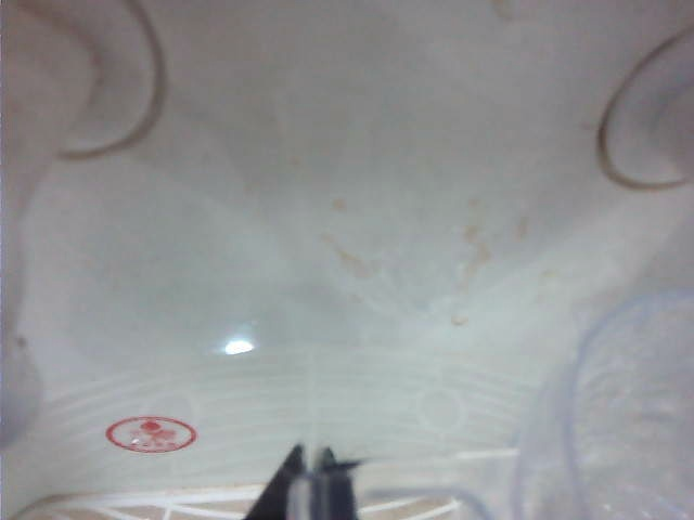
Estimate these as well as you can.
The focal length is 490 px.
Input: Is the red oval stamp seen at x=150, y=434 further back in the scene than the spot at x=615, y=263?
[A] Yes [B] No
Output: A
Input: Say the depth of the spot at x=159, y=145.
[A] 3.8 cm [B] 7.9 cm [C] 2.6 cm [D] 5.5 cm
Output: B
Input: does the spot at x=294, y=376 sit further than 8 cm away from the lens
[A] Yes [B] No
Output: A
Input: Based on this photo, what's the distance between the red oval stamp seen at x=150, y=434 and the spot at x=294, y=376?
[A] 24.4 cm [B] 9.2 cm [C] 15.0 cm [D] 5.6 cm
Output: D
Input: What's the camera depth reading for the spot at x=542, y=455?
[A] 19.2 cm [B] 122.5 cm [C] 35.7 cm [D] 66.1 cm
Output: A
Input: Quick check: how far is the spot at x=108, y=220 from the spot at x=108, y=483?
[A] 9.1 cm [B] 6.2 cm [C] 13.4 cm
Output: C
